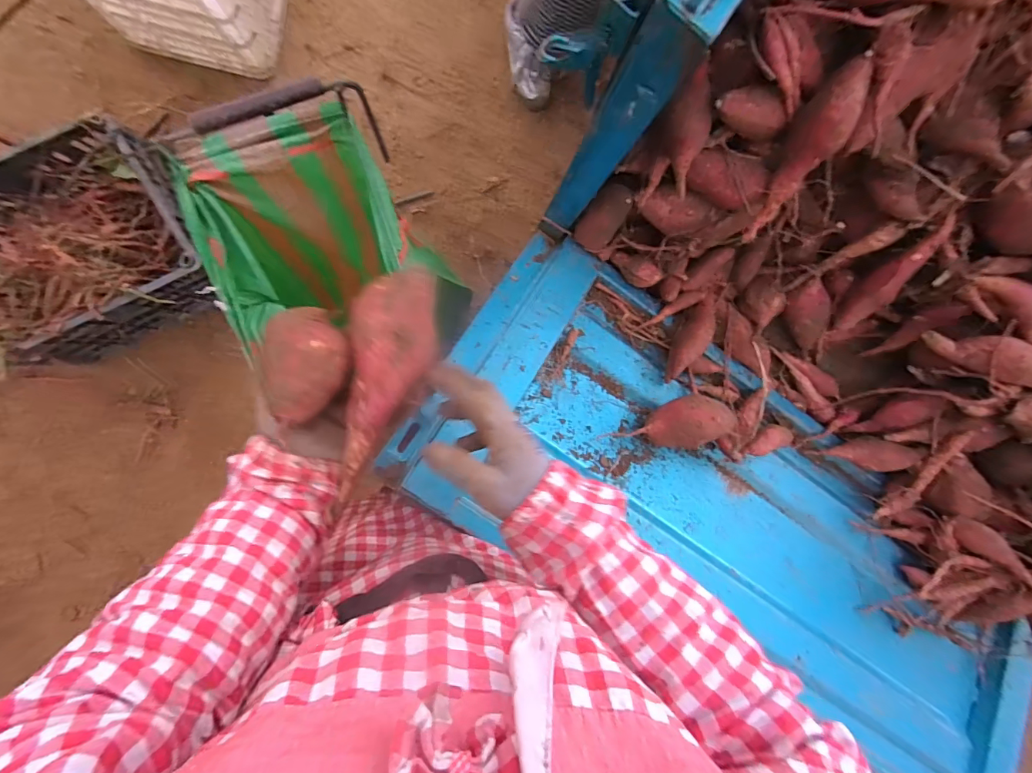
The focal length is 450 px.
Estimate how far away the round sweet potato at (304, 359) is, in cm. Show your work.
Endpoints: (302, 306), (302, 425)
Physical size ≈ 10.6 cm
Size in pixels = 425 - 306 = 119 px
Depth = focal length × physical size / size in pixels = 450 × 10.6 / 119 = 40.1 cm
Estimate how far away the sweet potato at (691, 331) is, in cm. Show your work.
Endpoints: (717, 301), (665, 377)
Physical size ≈ 13.1 cm
Size in pixels = √((717 - 665)² + (377 - 301)²) = 92 px
Depth = focal length × physical size / size in pixels = 450 × 13.1 / 92 = 64.1 cm
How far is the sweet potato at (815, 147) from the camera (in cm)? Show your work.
Endpoints: (870, 52), (744, 241)
Physical size ≈ 24.1 cm
Size in pixels = √((870 - 744)² + (241 - 52)²) = 227 px
Depth = focal length × physical size / size in pixels = 450 × 24.1 / 227 = 47.8 cm
